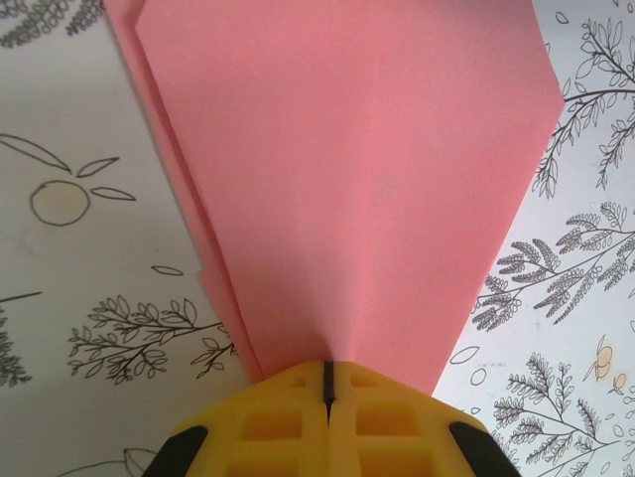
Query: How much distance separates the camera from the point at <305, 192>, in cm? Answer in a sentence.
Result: The distance from the camera to the point at <305, 192> is 8.1 centimeters.
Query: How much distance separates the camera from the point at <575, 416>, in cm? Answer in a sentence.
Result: The distance from the camera to the point at <575, 416> is 15.0 centimeters.
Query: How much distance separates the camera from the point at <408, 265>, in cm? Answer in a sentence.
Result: The distance from the camera to the point at <408, 265> is 9.9 centimeters.
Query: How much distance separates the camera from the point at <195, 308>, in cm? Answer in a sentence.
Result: The distance from the camera to the point at <195, 308> is 7.9 centimeters.
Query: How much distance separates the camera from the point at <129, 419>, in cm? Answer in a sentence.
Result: The distance from the camera to the point at <129, 419> is 7.8 centimeters.
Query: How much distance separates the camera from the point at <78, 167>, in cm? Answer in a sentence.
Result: The distance from the camera to the point at <78, 167> is 6.6 centimeters.
